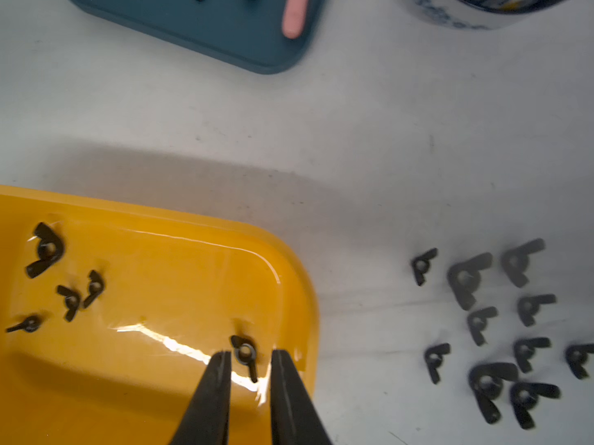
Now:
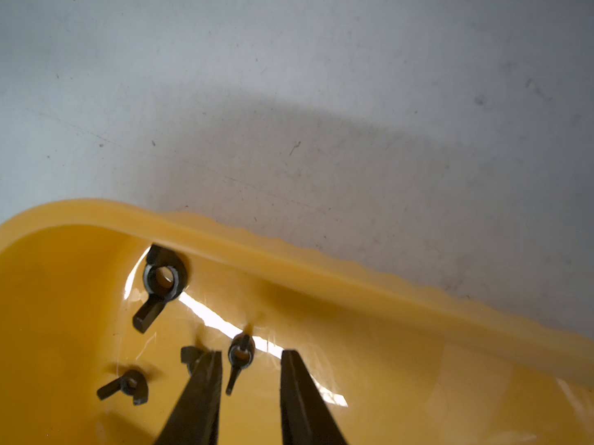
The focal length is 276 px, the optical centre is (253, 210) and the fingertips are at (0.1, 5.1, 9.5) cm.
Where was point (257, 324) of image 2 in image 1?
[106, 269]
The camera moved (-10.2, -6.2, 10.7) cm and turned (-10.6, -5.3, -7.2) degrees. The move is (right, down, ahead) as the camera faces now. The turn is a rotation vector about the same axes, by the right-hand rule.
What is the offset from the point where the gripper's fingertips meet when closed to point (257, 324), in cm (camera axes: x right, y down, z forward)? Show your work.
In image 1: (106, 269)
Lens distortion: small
With the camera's turn undone = (106, 269) rotated by (10.6, 5.3, 7.2) degrees = (137, 200)
Disparity in y = 200 − 324 = -124 px
Pixels from centre = 200 − 210 = -10 px
Depth = (focal length × move down − pixels from centre × move ahead) / disparity = (276 × (-6.2) − (-10) × 10.7) / (-124) = (-1711.2 − (-107)) / (-124) = -1604.2 / (-124) = 12.9 cm
Right of the camera ≈ 0.2 cm
Down from the camera ≈ 5.0 cm
Offset = (right, down, depth) − fingertips = (0.2, 5.0, 12.9) − (0.1, 5.1, 9.5) = (0.1, -0.1, 3.4) cm
Would the fingertips close on that exact spot? no
